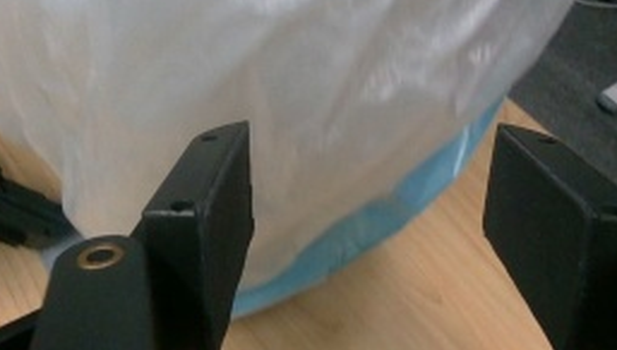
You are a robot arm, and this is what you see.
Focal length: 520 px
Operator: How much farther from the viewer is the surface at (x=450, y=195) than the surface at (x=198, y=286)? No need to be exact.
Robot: Approx. 30 cm
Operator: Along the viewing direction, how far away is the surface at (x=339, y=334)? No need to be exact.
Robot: Approx. 30 cm
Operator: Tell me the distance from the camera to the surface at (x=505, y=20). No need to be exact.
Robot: Approx. 14 cm
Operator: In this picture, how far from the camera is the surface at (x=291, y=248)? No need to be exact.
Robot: Approx. 19 cm
